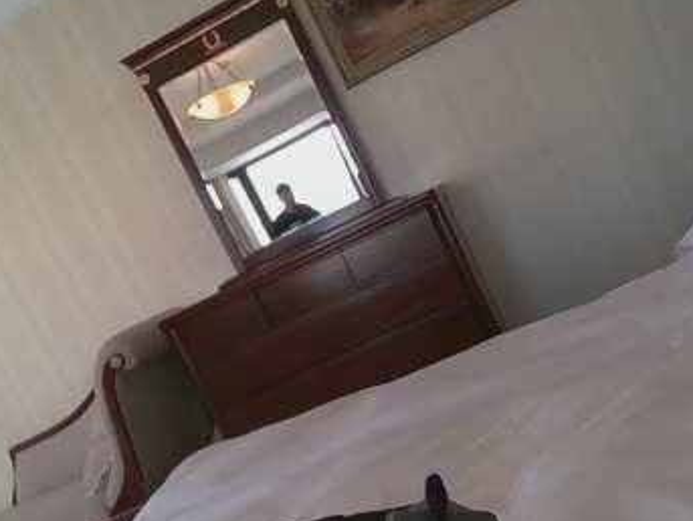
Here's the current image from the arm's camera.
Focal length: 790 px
Query: Say the depth of pixel (116, 241). Tell me briefly.
Result: Pixel (116, 241) sits about 3.6 m away.
Query: What depth would a depth sensor at the camera report for pixel (168, 376)? Tell me briefly.
Result: Roughly 3.2 m from the viewpoint.
Query: What depth does the camera see pixel (394, 19) at? Tell me briefly.
Result: 3.3 m, roughly.
Query: Is it pixel (219, 247) or pixel (449, 338) that's closer to the camera? Tell me briefly.
Result: Pixel (449, 338) is the nearer one.
Query: Can you tell if pixel (514, 194) is more than 1.8 m away from the camera? Answer yes or no.
Result: Yes.
Query: In this picture, how far from the camera is pixel (338, 334)? Tell me briefly.
Result: About 3.0 m from the camera.
